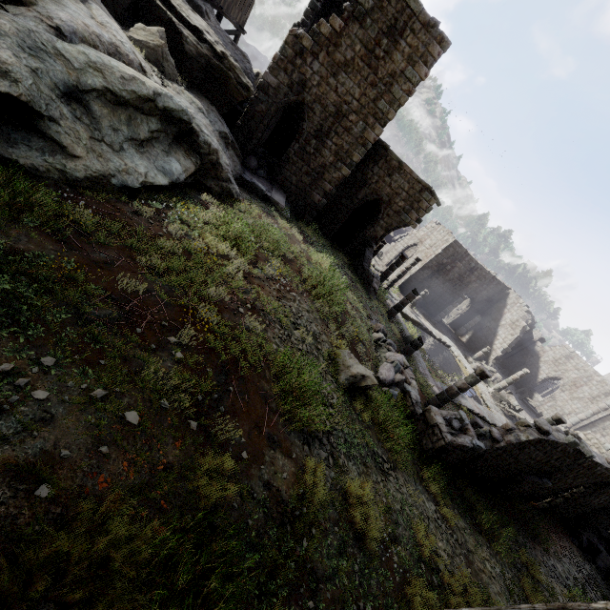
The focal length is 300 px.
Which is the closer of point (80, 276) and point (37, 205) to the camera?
point (80, 276)

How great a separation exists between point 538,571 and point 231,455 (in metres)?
13.0

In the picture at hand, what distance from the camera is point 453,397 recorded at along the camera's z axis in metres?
13.8

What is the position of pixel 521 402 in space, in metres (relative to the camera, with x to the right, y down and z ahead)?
(22.33, 10.06, 31.41)

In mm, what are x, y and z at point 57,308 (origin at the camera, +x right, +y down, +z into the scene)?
(-2857, 39, 3523)

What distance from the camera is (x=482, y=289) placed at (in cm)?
3173

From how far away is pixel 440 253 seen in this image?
2806 cm

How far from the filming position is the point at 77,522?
237 centimetres

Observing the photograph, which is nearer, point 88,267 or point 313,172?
point 88,267

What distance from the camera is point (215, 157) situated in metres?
10.6

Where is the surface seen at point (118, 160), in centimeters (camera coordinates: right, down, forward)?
(-415, -322, 679)

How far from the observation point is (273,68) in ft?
45.6

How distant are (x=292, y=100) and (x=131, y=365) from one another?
50.1 ft

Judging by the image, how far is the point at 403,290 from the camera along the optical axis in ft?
101

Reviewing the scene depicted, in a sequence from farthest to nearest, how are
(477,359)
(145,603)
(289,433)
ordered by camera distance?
(477,359) → (289,433) → (145,603)

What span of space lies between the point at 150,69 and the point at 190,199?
498 cm

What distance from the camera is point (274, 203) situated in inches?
595

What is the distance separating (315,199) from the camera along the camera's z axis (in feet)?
57.0

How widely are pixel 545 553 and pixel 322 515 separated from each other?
13782 millimetres

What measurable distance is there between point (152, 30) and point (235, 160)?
16.6 ft

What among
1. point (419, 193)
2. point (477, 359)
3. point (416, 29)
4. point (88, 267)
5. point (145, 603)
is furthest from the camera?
point (477, 359)

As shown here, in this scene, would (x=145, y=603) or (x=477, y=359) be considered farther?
(x=477, y=359)

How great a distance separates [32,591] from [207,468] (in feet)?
5.70
